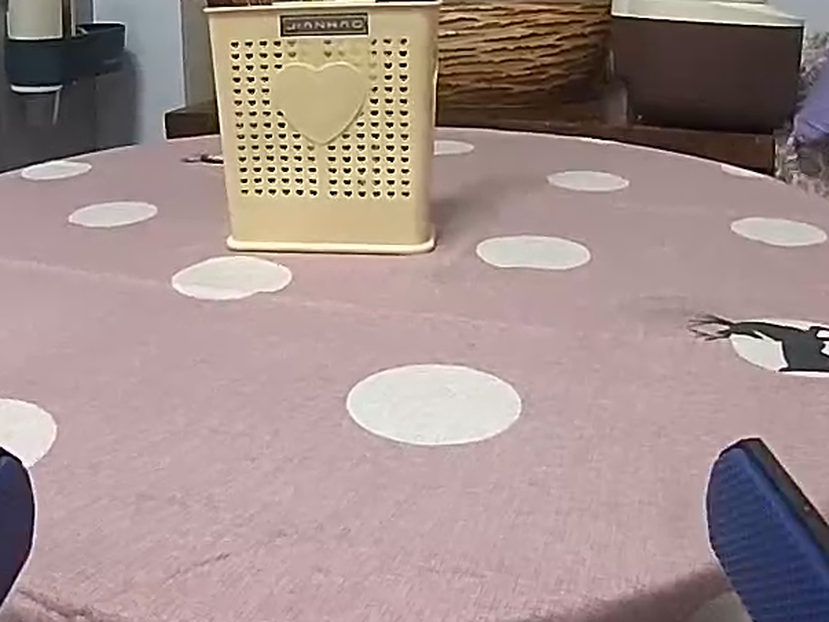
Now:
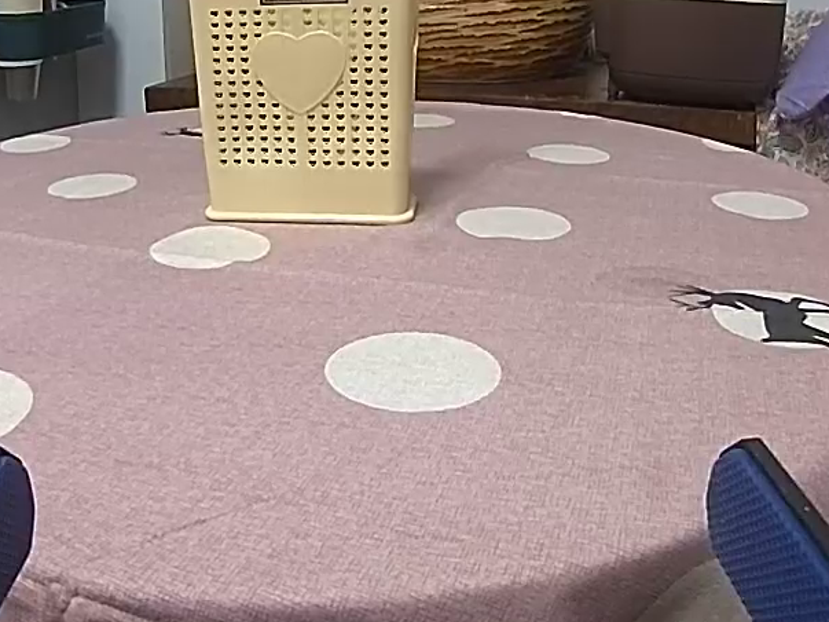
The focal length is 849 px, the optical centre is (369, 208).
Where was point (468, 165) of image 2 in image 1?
[487, 193]
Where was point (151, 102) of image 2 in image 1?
[172, 128]
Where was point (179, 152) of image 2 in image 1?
[200, 180]
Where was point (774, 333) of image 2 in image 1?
[793, 363]
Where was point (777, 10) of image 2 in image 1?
[794, 33]
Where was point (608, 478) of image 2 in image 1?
[626, 511]
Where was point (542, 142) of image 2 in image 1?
[561, 169]
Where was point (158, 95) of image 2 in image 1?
[178, 121]
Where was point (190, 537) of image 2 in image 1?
[213, 571]
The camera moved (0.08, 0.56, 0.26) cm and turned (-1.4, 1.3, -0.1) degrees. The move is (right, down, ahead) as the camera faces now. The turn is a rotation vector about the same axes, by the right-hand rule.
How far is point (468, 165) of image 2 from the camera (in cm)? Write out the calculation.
In image 1: (487, 193)
Lens distortion: small
Corrected for the turn = (487, 193) rotated by (1.4, -1.3, 0.1) degrees = (468, 172)
Parallax in y = 172 - 165 = 7 px, too small to triangulate
Estimated depth: about 66.3 cm
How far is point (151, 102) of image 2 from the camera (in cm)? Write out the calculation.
In image 1: (172, 128)
Lens distortion: small
Corrected for the turn = (172, 128) rotated by (1.4, -1.3, 0.1) degrees = (151, 106)
Parallax in y = 106 - 102 = 4 px, too small to triangulate
Estimated depth: about 113.1 cm
